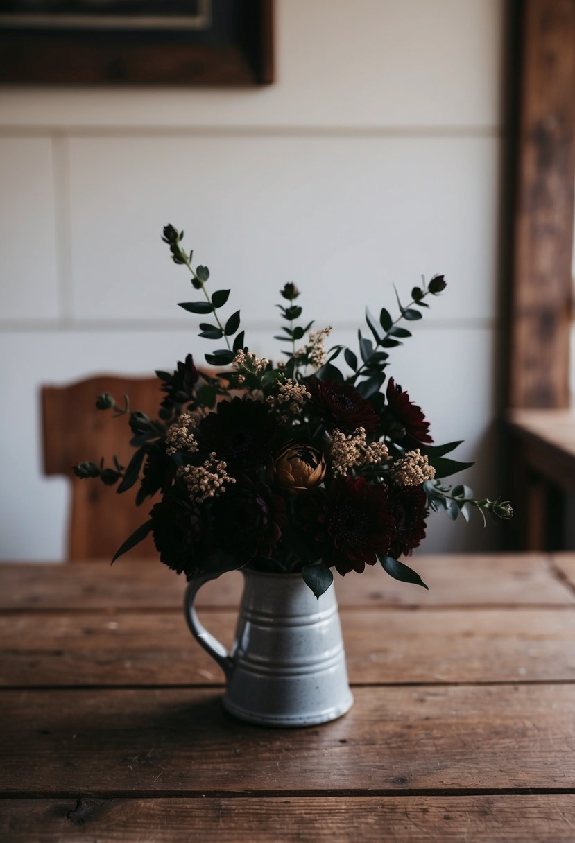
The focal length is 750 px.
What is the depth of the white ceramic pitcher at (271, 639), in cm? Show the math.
Edge pixels: (187, 624), (341, 624)
Physical size ≈ 15.0 cm
Size in pixels = 341 - 187 = 154 px
Distance from the camera = focal length × physical size / size in pixels = 750 × 15.0 / 154 = 73.1 cm
